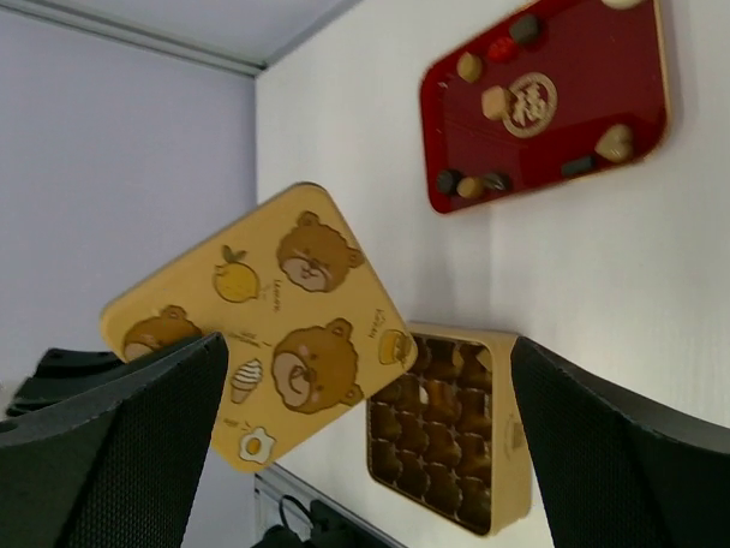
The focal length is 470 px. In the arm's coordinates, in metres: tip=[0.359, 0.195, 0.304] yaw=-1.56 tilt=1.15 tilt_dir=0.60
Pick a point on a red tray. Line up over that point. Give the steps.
Red tray: at (588, 77)
Going straight down, the gripper lands at: (689, 312)
Gap right in the picture ~ -0.071 m
Gap up in the picture ~ 0.190 m
Picture right, in the arm's axes = (cos(yaw), sin(yaw)) = (cos(-1.56), sin(-1.56)) = (0.011, -1.000)
Picture up, in the arm's axes = (-sin(yaw), cos(yaw)) = (1.000, 0.011)
Move = gap right * picture right + gap up * picture up = -0.071 * (0.011, -1.000) + 0.190 * (1.000, 0.011) = (0.189, 0.073) m
Goal = tip + move = (0.359, 0.195) + (0.189, 0.073) = (0.548, 0.268) m
Length of the move = sqrt(0.189**2 + 0.073**2) = 0.203 m
Lined up already (within 0.02 m)? 0.203 >= 0.02, so no
